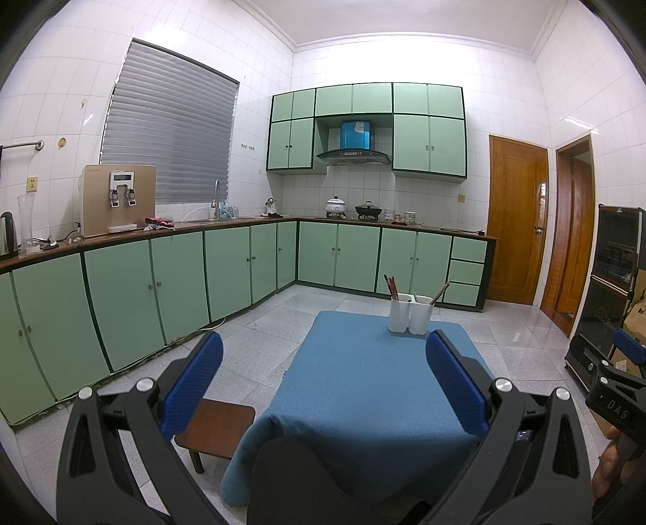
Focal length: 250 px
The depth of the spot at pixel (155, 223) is 125.7 centimeters.
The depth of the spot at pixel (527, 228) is 226.5 centimeters.
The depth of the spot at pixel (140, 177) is 118.2 centimeters.
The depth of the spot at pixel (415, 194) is 275.1 centimeters.
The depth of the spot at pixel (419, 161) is 225.0 centimeters.
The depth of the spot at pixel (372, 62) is 251.1 centimeters.
